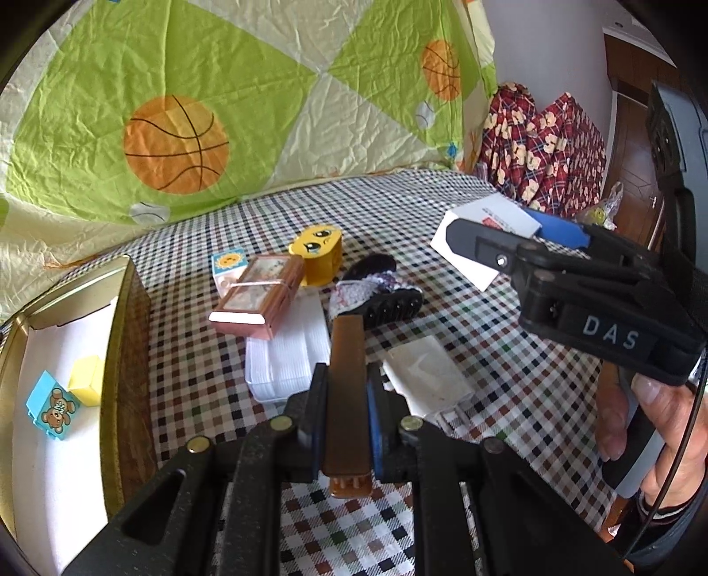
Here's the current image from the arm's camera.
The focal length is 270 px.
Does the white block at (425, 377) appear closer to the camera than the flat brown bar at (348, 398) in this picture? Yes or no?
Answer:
No
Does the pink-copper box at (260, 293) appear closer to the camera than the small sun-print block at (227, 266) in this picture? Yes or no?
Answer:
Yes
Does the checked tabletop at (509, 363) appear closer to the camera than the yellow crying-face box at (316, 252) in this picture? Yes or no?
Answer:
Yes
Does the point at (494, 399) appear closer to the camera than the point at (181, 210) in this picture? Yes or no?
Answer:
Yes
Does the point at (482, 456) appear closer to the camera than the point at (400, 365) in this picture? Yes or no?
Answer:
Yes
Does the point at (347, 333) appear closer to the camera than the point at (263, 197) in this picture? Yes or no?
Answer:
Yes
